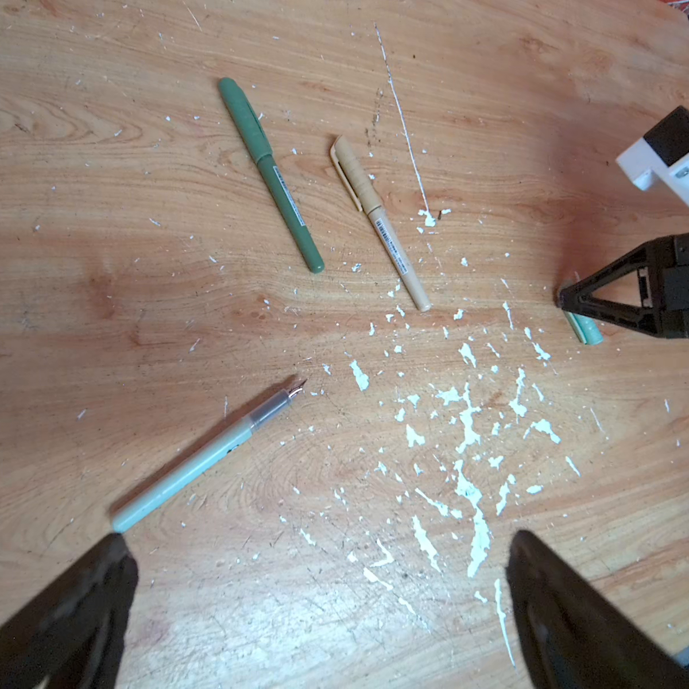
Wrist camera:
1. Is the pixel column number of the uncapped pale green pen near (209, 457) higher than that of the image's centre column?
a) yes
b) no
b
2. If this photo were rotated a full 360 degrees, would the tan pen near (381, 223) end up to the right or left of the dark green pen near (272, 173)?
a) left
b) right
b
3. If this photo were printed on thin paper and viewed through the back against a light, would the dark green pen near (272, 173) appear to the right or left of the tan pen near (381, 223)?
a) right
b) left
a
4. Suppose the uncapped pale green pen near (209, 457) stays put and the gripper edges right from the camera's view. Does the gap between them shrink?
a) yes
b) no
b
